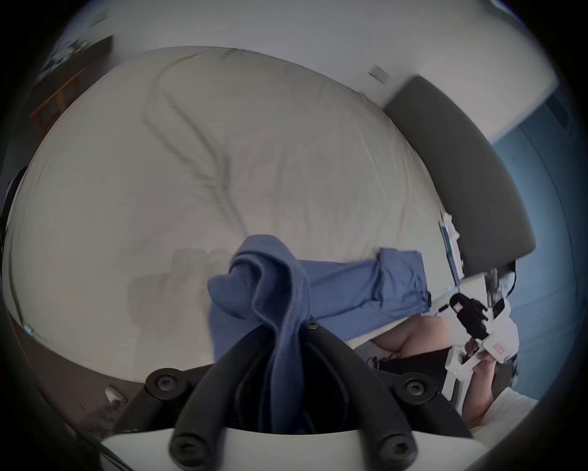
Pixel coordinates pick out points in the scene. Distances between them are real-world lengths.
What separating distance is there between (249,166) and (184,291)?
26.6 centimetres

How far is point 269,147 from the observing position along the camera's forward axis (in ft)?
1.250

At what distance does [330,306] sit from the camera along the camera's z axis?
0.302 metres

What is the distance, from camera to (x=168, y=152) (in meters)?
0.262

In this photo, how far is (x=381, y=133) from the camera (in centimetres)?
82.6

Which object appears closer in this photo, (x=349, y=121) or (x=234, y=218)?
(x=234, y=218)

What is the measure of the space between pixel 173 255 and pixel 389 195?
657 millimetres

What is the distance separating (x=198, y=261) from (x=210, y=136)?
27.6cm

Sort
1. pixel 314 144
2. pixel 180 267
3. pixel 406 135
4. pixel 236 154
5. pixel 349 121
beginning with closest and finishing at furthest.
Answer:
pixel 180 267
pixel 236 154
pixel 314 144
pixel 349 121
pixel 406 135

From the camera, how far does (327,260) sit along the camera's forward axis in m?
0.343

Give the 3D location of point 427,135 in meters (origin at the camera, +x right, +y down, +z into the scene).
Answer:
(0.887, -0.677, 0.813)

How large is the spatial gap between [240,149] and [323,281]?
1.063 ft

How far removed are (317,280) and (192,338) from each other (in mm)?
230

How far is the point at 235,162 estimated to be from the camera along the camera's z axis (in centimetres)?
32.4

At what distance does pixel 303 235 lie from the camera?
1.108 feet

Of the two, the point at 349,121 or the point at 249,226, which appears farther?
the point at 349,121

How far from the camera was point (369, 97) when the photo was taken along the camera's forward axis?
109.4 centimetres

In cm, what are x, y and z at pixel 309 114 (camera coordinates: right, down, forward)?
(5.6, -44.2, 53.1)

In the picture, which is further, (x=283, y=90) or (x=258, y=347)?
(x=283, y=90)

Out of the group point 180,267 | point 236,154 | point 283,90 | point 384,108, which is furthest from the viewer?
point 384,108

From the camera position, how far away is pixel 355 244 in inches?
15.54

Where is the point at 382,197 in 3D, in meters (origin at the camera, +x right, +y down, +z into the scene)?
(0.298, -0.133, 0.535)

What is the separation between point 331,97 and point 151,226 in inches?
38.45
